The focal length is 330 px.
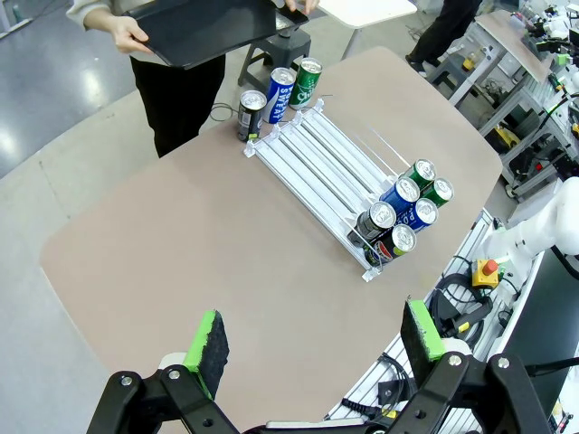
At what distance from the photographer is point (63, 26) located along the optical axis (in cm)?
184.1

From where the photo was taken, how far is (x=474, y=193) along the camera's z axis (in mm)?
829

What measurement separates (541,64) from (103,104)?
9.756 ft

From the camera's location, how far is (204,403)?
0.284 feet

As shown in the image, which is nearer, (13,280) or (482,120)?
(13,280)

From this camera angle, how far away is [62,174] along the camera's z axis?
1438 mm

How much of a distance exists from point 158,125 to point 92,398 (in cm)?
118.6

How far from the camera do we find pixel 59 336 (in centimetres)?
115.7

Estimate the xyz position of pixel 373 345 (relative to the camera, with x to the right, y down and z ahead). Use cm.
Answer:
(16.6, 24.7, 60.0)

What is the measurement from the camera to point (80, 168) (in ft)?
4.843

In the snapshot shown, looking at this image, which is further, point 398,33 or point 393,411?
point 398,33

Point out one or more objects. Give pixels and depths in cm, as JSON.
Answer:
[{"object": "rack", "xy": [312, 167], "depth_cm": 71.6}]

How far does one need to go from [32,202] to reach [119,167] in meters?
0.532

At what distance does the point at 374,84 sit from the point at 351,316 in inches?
26.29

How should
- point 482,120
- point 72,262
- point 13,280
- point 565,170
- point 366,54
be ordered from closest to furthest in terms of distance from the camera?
1. point 72,262
2. point 366,54
3. point 13,280
4. point 565,170
5. point 482,120

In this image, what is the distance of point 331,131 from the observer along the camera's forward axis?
77.0cm

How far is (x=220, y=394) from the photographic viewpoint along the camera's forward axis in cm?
50.3

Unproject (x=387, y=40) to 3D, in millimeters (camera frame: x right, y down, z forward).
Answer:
(900, -1638, 2579)
